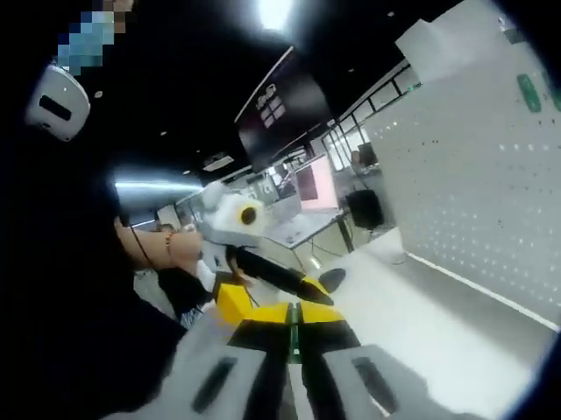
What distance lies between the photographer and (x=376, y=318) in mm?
298

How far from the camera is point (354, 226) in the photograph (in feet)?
10.059

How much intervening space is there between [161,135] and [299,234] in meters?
3.300

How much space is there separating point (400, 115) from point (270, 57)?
8.849ft

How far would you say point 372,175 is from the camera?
8.145 feet

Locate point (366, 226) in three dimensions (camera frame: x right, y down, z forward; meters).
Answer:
(1.128, 0.174, 2.659)

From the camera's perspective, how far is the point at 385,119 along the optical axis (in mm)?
313

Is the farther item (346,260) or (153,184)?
(153,184)

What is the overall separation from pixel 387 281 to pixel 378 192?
230.4 centimetres

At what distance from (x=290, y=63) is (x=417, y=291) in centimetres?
78.0

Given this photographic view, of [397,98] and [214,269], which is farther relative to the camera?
[397,98]

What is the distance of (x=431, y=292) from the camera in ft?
0.899

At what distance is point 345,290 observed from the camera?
0.429 meters

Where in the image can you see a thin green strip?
(295, 350)

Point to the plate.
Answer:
[491, 192]

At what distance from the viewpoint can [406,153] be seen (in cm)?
30.5

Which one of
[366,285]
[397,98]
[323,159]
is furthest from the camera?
[397,98]

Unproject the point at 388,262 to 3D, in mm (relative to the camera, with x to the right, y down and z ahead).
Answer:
(267, 134, 453)

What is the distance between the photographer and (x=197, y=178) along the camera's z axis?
16.020ft
